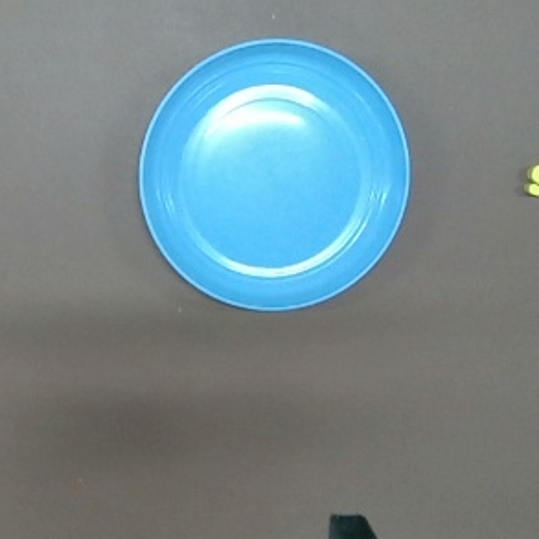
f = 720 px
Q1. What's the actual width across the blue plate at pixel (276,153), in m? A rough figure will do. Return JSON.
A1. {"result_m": 0.20}

